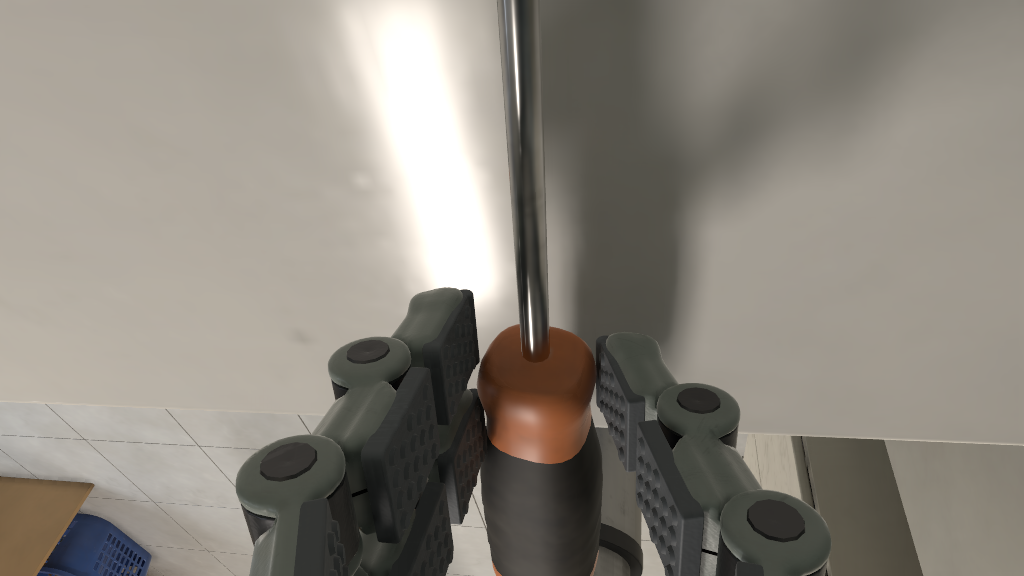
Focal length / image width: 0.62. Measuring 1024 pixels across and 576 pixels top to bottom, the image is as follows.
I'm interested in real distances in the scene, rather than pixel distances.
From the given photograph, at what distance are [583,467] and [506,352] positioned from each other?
0.036 m

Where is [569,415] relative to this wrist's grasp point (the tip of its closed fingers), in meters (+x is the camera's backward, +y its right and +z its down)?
(0.006, 0.006, 0.004)

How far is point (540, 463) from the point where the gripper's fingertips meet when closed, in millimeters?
19

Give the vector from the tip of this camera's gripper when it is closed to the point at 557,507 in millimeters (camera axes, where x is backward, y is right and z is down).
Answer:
(-13, 5, 31)

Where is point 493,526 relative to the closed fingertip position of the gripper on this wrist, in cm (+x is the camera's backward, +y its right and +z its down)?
(-3.1, -1.1, 4.2)

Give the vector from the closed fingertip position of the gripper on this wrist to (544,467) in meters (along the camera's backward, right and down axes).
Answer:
(-0.006, 0.002, 0.019)

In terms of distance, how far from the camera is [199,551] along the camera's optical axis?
2948 millimetres

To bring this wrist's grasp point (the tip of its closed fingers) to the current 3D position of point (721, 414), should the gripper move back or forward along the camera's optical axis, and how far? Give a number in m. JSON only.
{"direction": "back", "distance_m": 0.028}

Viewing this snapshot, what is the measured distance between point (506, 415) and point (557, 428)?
11mm

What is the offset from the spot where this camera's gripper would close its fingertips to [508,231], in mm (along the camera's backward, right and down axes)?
(-39, -7, -39)

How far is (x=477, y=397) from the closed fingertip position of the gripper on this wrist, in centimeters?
1.6

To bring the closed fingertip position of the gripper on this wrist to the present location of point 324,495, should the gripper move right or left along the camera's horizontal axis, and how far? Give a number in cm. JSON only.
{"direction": "left", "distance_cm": 3.1}

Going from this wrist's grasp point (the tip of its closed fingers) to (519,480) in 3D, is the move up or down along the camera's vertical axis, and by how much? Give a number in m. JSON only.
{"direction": "down", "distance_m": 0.023}

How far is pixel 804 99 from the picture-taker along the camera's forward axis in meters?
0.143

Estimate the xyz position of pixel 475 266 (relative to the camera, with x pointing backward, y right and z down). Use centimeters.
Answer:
(-19.4, -1.1, -0.6)

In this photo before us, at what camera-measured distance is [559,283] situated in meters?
0.194

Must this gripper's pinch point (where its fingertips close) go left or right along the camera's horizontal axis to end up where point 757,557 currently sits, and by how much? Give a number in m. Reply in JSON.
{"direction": "right", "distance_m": 0.028}

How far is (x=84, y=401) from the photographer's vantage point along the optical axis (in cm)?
29.1

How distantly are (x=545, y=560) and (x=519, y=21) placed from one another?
0.138m

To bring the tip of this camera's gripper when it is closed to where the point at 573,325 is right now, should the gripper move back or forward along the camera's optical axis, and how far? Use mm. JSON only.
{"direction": "forward", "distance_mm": 63}
